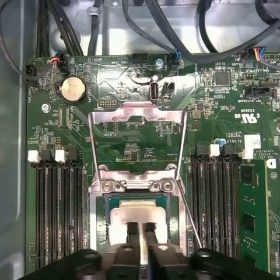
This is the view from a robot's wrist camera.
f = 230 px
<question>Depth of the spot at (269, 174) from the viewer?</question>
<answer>It's roughly 19.0 centimetres from the lens.</answer>
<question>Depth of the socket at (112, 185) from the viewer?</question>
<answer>It's roughly 18.0 centimetres from the lens.</answer>
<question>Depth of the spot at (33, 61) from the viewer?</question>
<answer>It's roughly 19.1 centimetres from the lens.</answer>
